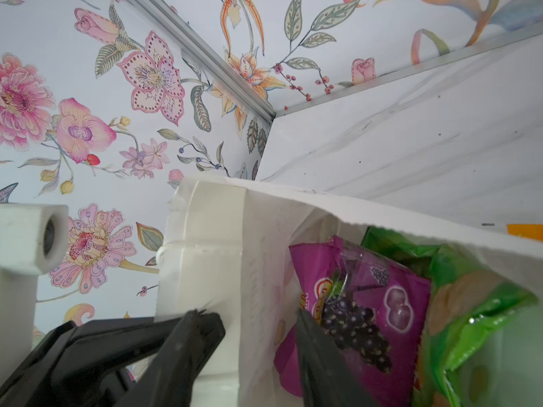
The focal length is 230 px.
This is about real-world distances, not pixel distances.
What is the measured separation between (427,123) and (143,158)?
1.702ft

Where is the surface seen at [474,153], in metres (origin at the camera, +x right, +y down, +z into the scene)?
(0.258, -0.061, 0.325)

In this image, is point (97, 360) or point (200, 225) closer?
point (97, 360)

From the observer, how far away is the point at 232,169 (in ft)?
2.054

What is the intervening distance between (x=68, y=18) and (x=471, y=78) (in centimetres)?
65.9

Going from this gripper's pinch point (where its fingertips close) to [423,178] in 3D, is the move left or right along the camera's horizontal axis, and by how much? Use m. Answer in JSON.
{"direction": "right", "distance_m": 0.226}

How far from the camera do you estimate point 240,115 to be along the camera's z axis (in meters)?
0.633

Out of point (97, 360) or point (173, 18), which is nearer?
point (97, 360)

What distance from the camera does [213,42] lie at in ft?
1.664

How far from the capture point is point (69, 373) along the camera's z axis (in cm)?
9.4

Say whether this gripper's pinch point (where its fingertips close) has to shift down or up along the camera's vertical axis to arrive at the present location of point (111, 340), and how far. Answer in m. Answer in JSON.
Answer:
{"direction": "down", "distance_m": 0.021}

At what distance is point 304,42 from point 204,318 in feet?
1.655

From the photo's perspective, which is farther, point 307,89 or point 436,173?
point 307,89

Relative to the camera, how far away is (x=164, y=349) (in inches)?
2.75

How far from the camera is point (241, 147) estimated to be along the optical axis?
645 mm

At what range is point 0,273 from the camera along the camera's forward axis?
8.5cm

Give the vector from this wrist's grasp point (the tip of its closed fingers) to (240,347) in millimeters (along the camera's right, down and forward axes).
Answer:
(-8, 41, 55)

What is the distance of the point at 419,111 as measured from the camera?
0.390 metres

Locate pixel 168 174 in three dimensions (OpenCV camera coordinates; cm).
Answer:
(-23.9, -6.2, 49.8)

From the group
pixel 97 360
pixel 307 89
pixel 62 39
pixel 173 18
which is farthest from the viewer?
pixel 307 89

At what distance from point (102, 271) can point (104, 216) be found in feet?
0.332

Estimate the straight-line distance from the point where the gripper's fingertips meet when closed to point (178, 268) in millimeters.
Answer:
60

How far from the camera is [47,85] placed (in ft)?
1.100

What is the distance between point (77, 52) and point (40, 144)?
0.171 metres

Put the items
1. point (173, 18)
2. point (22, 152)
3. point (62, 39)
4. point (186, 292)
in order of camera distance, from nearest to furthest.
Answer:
1. point (186, 292)
2. point (22, 152)
3. point (62, 39)
4. point (173, 18)

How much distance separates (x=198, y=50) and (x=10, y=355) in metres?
0.579

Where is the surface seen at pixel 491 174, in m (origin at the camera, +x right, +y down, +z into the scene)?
(0.261, -0.034, 0.308)
